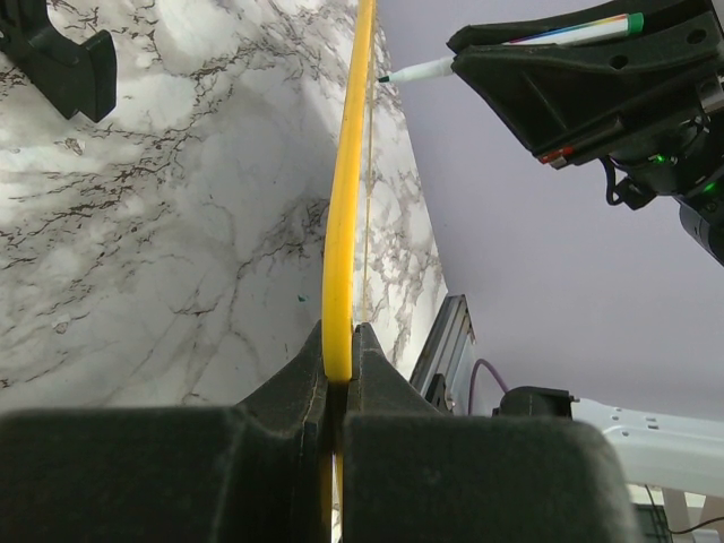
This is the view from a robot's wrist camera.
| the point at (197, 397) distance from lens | 207 millimeters |
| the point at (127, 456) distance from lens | 31 millimeters |
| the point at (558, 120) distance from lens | 250 millimeters |
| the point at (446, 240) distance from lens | 701 millimeters |
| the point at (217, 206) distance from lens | 237 millimeters |
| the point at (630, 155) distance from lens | 281 millimeters |
